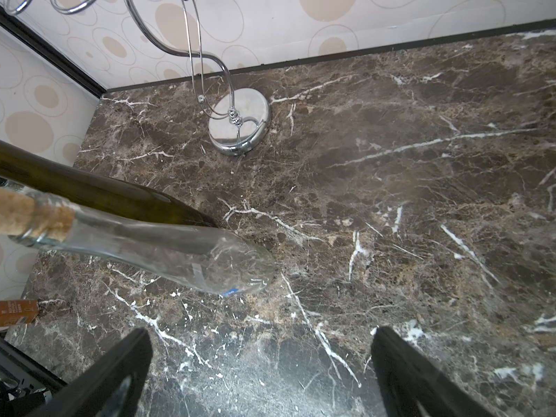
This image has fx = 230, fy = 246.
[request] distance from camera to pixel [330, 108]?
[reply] 0.449 m
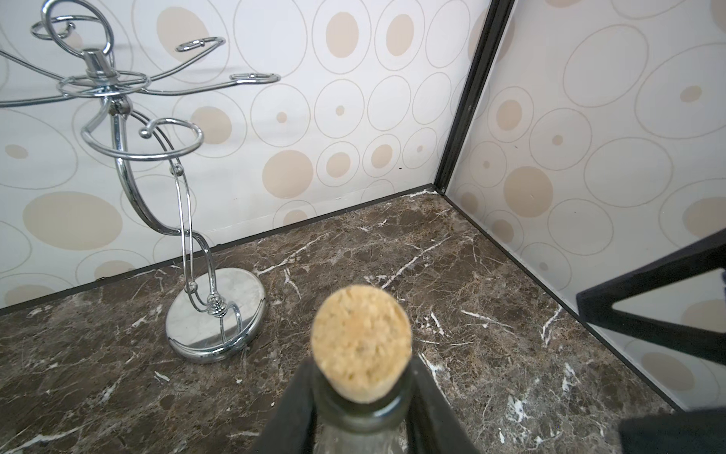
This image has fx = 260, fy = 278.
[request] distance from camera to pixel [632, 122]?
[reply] 0.388 m
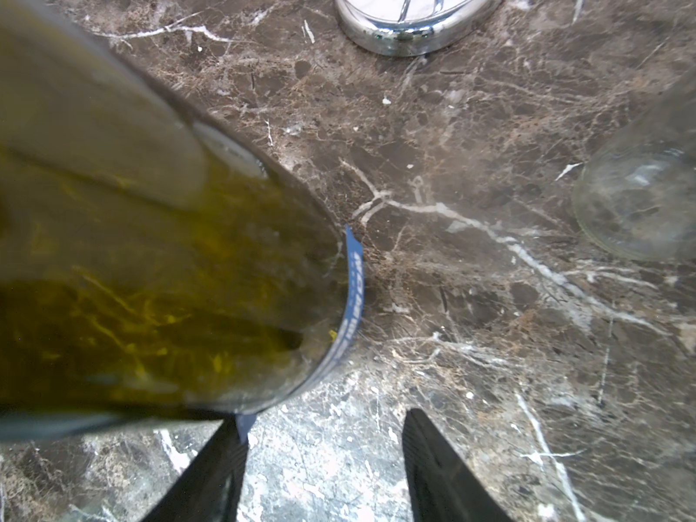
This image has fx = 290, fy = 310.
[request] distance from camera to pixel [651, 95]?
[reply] 0.205 m
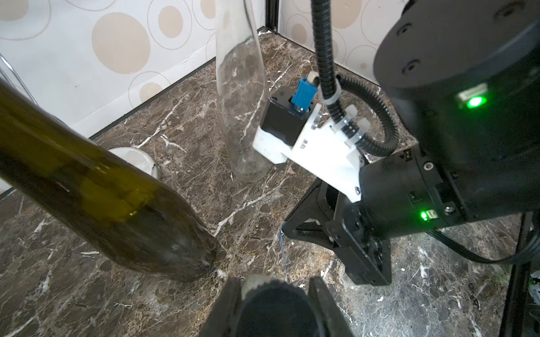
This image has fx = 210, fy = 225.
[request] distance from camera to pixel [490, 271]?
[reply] 0.321 m
